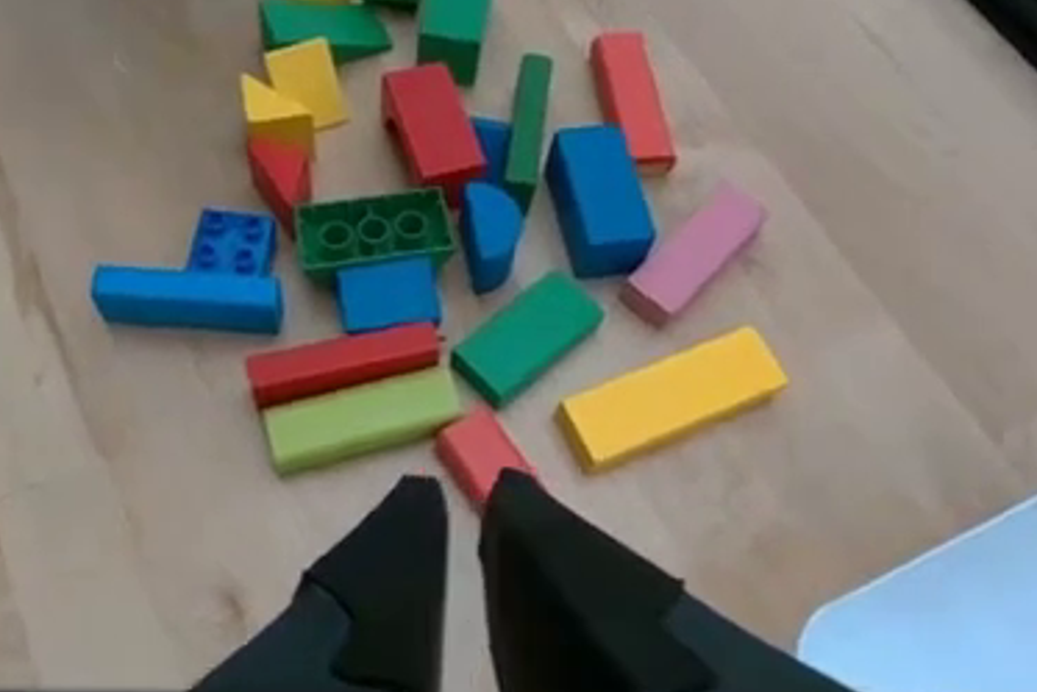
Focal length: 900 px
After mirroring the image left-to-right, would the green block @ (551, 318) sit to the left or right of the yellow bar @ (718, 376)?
Right
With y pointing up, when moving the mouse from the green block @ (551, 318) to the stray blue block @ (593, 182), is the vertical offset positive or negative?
Positive
